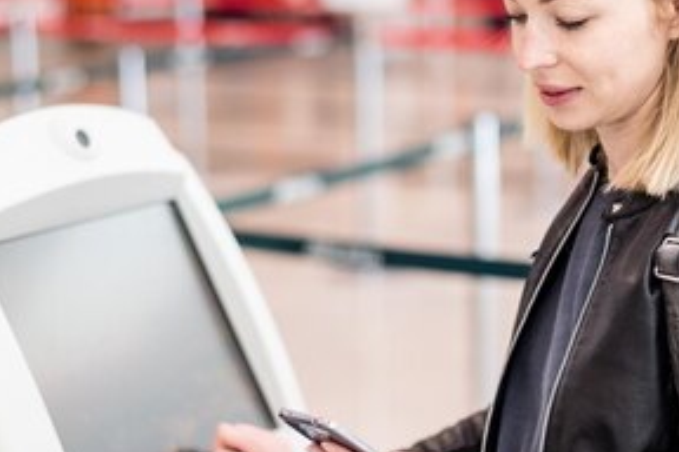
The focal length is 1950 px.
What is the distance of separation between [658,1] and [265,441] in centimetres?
71

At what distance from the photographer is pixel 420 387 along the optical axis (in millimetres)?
6516

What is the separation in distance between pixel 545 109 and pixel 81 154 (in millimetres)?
560

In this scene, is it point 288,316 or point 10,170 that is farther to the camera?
point 288,316

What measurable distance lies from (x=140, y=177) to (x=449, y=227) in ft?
22.8

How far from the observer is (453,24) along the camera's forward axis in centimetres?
1774

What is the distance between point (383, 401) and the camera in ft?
20.8

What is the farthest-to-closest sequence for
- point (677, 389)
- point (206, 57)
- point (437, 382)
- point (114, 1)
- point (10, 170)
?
point (114, 1)
point (206, 57)
point (437, 382)
point (10, 170)
point (677, 389)

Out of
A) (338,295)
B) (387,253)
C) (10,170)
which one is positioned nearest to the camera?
(10,170)

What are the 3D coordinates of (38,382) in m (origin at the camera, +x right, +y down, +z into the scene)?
(-0.33, 0.17, 2.18)

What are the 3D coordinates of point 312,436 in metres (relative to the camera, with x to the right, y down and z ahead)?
(-0.03, 0.21, 1.94)

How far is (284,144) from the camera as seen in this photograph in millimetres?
11869

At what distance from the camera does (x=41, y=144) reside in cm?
221

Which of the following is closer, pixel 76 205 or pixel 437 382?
pixel 76 205

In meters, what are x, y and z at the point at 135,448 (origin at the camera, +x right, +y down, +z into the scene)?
(-0.24, 0.26, 2.29)

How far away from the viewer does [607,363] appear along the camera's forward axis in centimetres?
182

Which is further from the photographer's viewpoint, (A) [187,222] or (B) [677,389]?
(A) [187,222]

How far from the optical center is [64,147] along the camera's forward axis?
2225 mm

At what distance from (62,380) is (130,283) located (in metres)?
0.19

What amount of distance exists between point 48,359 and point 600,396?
2.23ft

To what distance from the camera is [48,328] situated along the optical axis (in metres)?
2.21

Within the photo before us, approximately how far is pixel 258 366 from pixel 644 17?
0.81m

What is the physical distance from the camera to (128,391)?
7.53 feet
